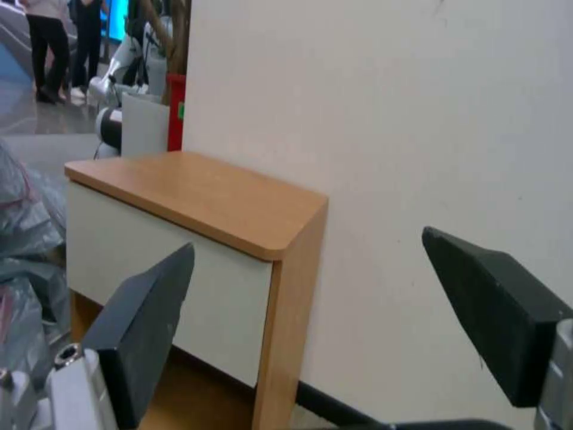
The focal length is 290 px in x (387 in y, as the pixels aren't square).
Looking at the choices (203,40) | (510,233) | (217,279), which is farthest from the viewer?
(203,40)

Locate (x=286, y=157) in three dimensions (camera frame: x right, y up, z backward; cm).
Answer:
(-0.4, 10.7, -70.5)

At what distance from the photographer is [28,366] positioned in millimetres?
617

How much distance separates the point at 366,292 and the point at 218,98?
51.7cm

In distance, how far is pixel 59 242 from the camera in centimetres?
87.9

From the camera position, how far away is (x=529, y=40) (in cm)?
52.3

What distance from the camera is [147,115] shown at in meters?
1.10

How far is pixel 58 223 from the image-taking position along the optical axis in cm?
87.6

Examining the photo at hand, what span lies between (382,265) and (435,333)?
16.9 centimetres

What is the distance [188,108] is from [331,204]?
0.42m

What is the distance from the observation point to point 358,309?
28.23 inches

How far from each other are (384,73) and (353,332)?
1.524ft

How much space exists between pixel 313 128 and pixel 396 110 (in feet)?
0.59

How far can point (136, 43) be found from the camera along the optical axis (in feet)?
6.28

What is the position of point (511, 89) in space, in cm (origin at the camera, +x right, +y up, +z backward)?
(42.4, 18.1, -54.4)

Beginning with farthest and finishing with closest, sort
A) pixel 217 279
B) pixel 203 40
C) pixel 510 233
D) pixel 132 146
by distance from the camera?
pixel 132 146
pixel 203 40
pixel 510 233
pixel 217 279

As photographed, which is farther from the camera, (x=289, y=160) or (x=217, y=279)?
(x=289, y=160)

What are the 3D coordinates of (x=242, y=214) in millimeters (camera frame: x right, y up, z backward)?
(-74, 2, -469)

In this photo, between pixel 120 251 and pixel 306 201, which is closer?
pixel 120 251

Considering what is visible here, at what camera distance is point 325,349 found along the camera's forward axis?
76.5 centimetres

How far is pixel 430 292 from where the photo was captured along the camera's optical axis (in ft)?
2.16

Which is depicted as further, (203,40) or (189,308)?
(203,40)

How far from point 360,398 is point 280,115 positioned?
1.910ft
